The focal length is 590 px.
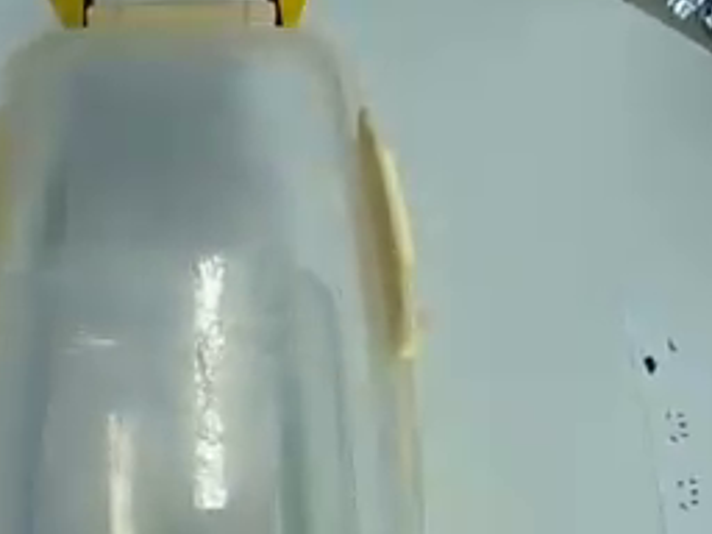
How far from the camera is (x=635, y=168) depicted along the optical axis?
455 mm

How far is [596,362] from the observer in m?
0.325

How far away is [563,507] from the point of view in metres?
0.269

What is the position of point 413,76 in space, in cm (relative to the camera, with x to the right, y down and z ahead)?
(4.5, -13.1, 39.4)

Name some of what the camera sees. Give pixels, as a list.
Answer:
- container [190,354]
- side latches [399,223]

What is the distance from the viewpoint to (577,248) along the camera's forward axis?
1.202 feet

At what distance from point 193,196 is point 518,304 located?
0.193 m

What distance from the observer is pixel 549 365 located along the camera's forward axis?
30.9 cm

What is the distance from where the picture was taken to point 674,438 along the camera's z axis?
0.326m

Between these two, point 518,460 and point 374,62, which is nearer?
point 518,460

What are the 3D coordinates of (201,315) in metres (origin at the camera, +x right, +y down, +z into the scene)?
(-0.051, 0.016, 0.190)

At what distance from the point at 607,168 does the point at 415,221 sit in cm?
21.2

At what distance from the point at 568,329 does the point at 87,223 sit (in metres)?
0.263

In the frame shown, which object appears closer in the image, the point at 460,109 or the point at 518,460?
the point at 518,460

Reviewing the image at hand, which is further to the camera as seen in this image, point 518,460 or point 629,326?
point 629,326

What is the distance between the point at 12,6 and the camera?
31.2 centimetres

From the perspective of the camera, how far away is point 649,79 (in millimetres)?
581

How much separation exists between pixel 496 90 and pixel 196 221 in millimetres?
301
